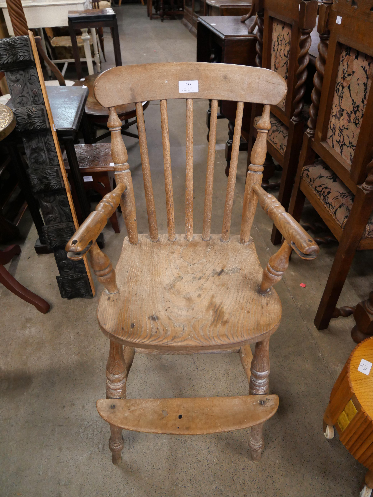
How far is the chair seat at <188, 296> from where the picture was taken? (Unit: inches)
about 39.6in

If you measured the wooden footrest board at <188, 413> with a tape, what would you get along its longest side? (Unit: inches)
about 13.9in

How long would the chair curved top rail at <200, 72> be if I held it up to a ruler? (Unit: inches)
about 15.8in

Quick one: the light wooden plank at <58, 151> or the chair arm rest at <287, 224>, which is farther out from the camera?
the light wooden plank

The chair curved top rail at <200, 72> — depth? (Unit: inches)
about 40.4in

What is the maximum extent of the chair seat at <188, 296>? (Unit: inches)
about 14.2in

